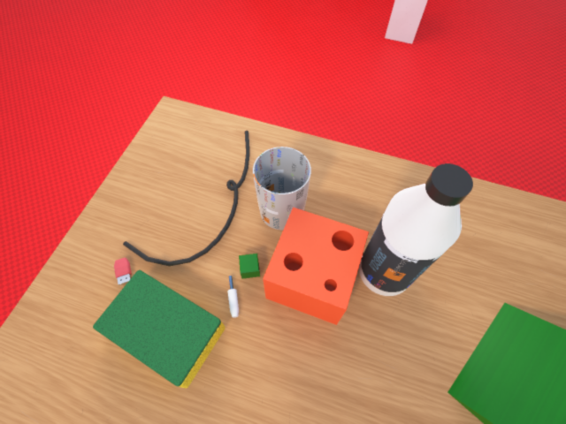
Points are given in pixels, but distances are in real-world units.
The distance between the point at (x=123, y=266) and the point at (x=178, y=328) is 0.117 m.
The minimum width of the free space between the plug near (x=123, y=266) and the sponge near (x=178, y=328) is 0.015 m.
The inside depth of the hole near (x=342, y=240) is 0.030 m.
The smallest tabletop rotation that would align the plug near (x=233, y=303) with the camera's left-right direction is 79°.
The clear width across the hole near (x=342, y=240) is 0.023 m.
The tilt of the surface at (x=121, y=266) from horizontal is 2°.
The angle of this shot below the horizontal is 61°.
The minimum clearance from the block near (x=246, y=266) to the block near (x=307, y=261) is 0.016 m.
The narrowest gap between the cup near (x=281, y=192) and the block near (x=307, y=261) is 0.006 m.
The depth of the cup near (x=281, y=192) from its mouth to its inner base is 0.089 m.
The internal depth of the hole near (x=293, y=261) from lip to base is 0.029 m.
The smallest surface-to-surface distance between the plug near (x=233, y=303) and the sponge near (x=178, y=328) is 0.012 m.
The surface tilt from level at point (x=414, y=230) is 64°.
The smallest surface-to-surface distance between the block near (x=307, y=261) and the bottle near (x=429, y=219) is 0.005 m.
